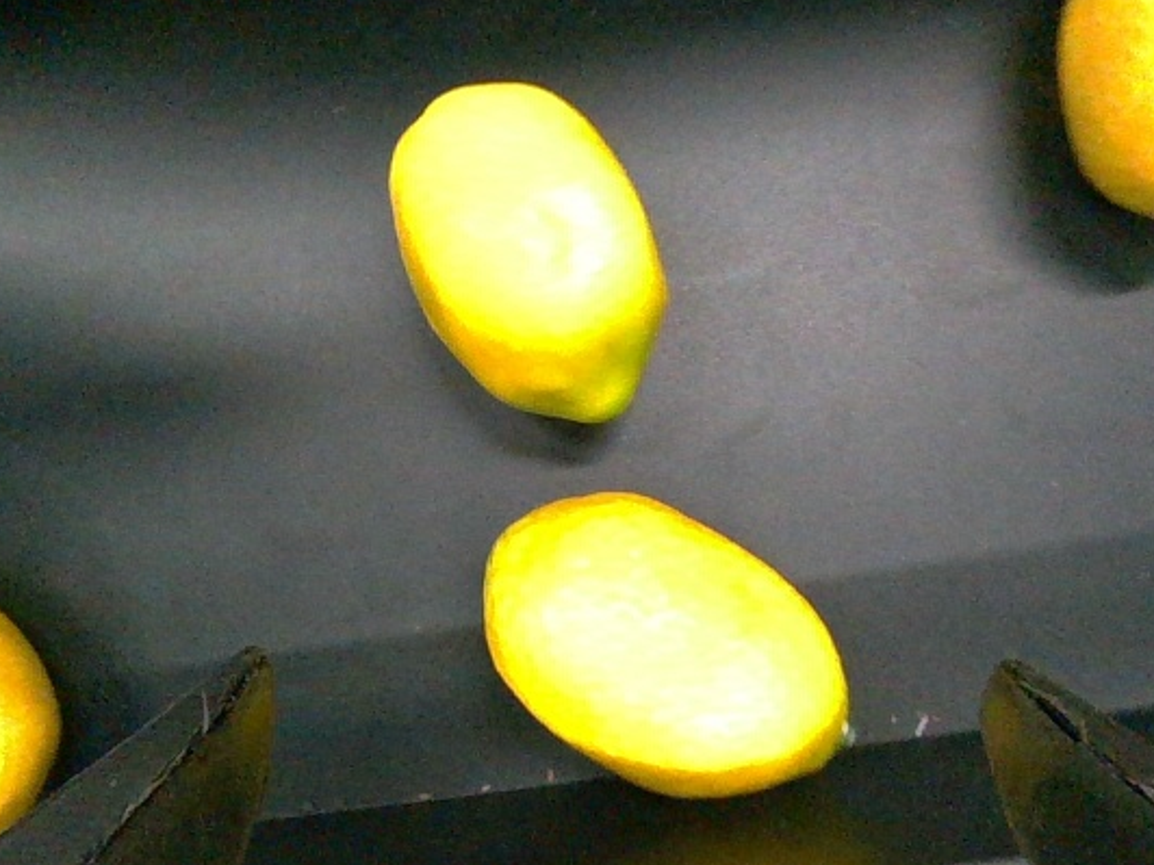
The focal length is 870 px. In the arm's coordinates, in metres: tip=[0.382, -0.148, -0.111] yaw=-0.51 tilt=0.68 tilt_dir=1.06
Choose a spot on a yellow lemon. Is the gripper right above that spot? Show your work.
Yellow lemon: at (664, 644)
Where the gripper would land: (592, 660)
Offset right in the picture: about 0.014 m
Offset up in the picture: about 0.003 m
Picture right, in the arm's axes = (cos(yaw), sin(yaw)) = (cos(-0.51), sin(-0.51)) = (0.873, -0.488)
Picture up, in the arm's axes = (-sin(yaw), cos(yaw)) = (0.488, 0.873)
Move = offset right * picture right + offset up * picture up = 0.014 * (0.873, -0.488) + 0.003 * (0.488, 0.873) = (0.014, -0.004) m
New position = tip + move = (0.382, -0.148) + (0.014, -0.004) = (0.396, -0.152) m
Length of the move = sqrt(0.014^2 + (-0.004)^2) = 0.015 m
Lined up (within 0.02 m)? 0.015 < 0.02, so yes
